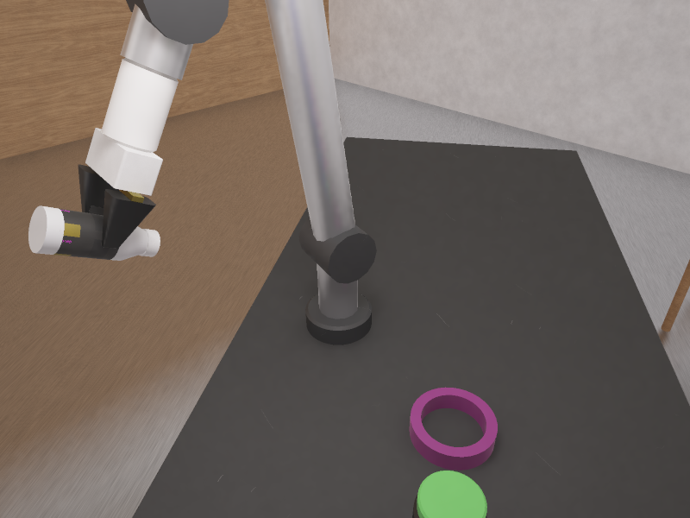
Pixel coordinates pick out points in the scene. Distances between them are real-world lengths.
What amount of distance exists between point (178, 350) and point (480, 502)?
1.39 metres

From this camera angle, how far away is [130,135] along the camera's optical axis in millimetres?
488

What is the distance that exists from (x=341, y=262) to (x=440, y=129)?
2869 millimetres

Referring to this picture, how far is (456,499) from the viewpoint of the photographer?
0.44 m

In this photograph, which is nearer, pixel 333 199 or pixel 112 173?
pixel 112 173

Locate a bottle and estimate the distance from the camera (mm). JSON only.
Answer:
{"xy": [84, 236], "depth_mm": 502}

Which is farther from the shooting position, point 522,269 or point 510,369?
point 522,269

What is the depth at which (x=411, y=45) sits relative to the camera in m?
3.73

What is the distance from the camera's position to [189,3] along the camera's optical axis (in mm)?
455

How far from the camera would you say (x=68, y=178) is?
279.7cm

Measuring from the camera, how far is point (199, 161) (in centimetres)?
296.2

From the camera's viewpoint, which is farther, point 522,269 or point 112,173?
point 522,269

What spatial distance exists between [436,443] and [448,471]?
0.12m

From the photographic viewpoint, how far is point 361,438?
62.0cm

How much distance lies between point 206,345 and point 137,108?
130.0cm

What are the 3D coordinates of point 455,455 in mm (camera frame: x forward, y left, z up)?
(571, -122, -216)

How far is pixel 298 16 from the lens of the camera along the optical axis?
20.14 inches

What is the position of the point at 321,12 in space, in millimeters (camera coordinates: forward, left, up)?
(525, 24, 249)
